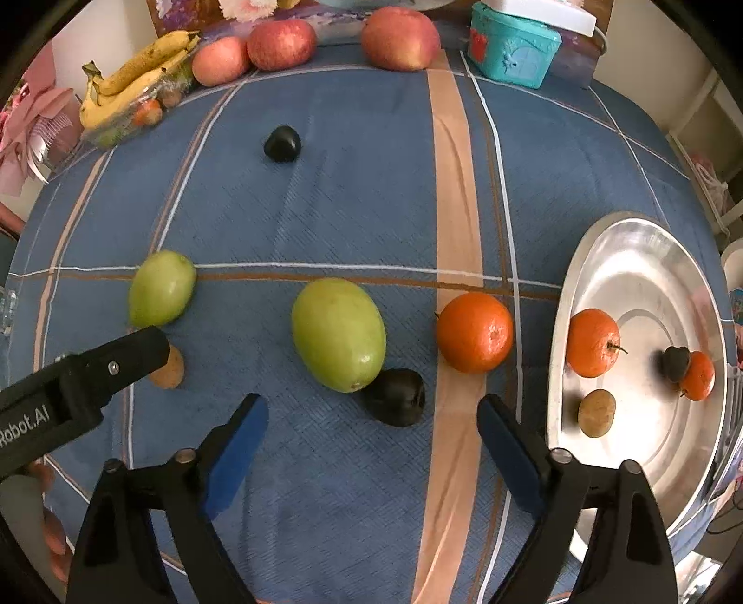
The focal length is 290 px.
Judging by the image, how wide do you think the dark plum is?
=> 0.029 m
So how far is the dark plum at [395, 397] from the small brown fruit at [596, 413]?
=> 0.109 m
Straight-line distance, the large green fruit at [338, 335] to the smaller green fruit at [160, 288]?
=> 0.105 m
